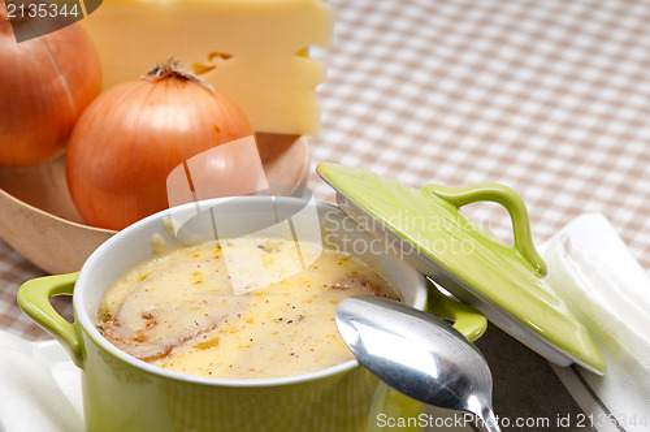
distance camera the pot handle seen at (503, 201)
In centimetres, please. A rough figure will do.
46 cm from the camera.
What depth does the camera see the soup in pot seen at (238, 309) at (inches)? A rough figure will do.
Estimated at 17 in.
